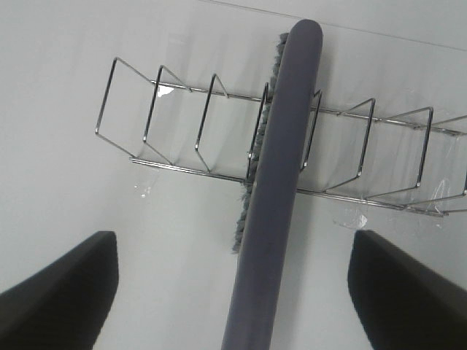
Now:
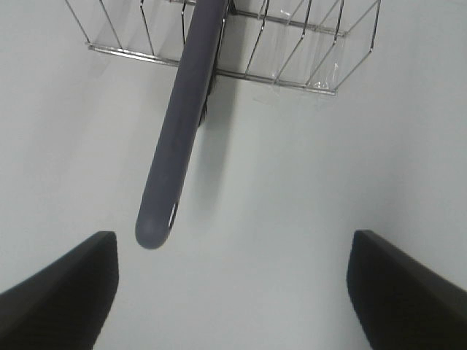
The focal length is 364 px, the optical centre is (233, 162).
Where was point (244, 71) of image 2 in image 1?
[321, 187]
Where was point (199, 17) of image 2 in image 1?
[271, 163]
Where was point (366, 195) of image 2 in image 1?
out of view
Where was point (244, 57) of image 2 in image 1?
[320, 167]
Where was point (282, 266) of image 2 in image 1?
out of view
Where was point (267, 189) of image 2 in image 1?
[352, 344]
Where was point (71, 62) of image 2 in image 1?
[113, 180]
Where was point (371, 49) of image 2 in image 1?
out of view
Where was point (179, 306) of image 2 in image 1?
out of view
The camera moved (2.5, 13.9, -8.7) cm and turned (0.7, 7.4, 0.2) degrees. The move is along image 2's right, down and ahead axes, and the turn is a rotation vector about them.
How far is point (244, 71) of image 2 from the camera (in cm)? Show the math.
Match in image 1: (321, 187)
Lens distortion: small
Corrected for the turn = (321, 187) rotated by (-0.7, -7.4, -0.2) degrees = (273, 191)
Disparity in y = 191 - 71 = 120 px
Pixels from centre = 191 - 162 = 29 px
Depth = (focal length · move down - pixels from centre · move ahead) / disparity = (364 · 13.9 - 29 · (-8.7)) / 120 = (5059.6 - (-252.3)) / 120 = 5311.9 / 120 = 44.3 cm
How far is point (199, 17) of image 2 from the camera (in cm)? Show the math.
Match in image 1: (271, 163)
Lens distortion: small
Corrected for the turn = (271, 163) rotated by (-0.7, -7.4, -0.2) degrees = (224, 167)
Disparity in y = 167 - 17 = 150 px
Pixels from centre = 167 - 162 = 5 px
Depth = (focal length · move down - pixels from centre · move ahead) / disparity = (364 · 13.9 - 5 · (-8.7)) / 150 = (5059.6 - (-43.5)) / 150 = 5103.1 / 150 = 34.0 cm
